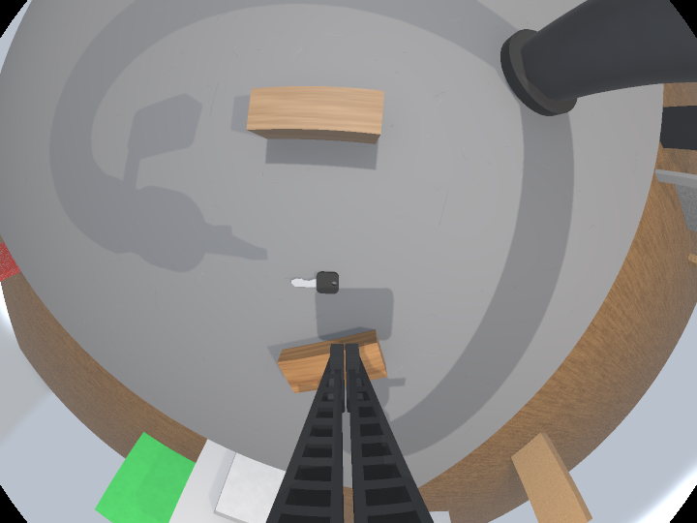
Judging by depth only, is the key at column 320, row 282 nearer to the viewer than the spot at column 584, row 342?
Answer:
yep
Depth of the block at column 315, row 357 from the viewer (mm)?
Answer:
~224 mm
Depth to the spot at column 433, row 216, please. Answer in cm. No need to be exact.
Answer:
~20 cm
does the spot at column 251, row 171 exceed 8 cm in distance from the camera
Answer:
yep
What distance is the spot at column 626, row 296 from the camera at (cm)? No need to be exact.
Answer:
~97 cm
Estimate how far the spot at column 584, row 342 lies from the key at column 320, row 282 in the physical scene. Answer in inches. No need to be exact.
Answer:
~70 in
